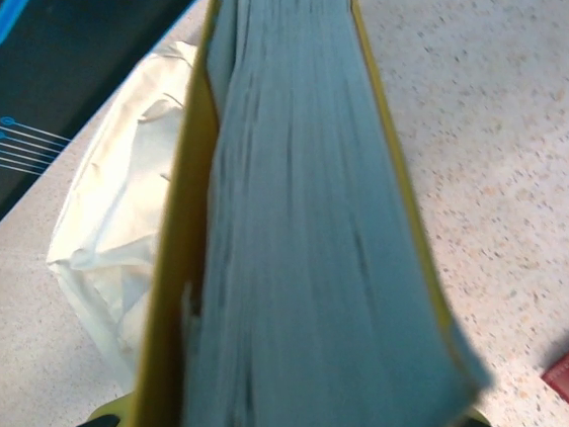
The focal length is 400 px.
shallower of the bag near [123, 251] and the surface at [41, 332]: the bag near [123, 251]
the surface at [31, 267] depth value: 66.5 cm
distance the surface at [41, 332] to the bag near [123, 251]: 35.8 cm
